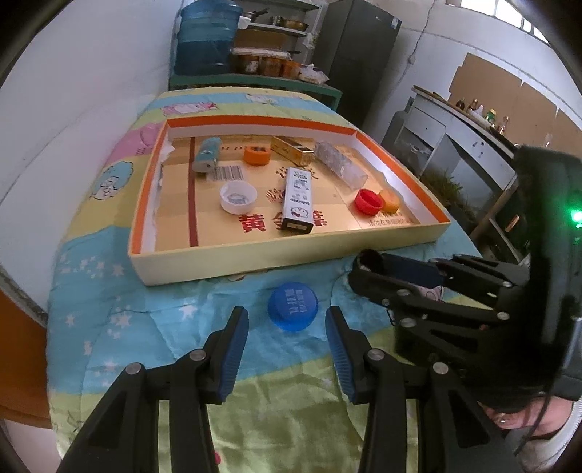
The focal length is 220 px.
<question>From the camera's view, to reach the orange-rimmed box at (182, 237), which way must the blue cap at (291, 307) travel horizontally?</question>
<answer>Left</answer>
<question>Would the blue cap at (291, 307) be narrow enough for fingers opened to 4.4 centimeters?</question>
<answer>Yes</answer>
